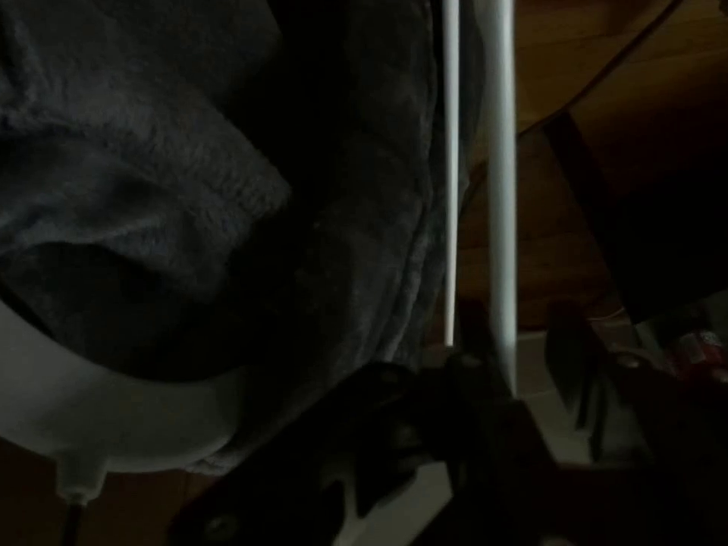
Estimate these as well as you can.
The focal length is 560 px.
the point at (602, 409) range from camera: 121 mm
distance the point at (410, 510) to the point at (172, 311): 1031 mm
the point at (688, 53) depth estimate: 846 mm
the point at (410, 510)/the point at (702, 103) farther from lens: the point at (410, 510)
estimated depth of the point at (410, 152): 274 mm
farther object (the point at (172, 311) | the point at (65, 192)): the point at (172, 311)
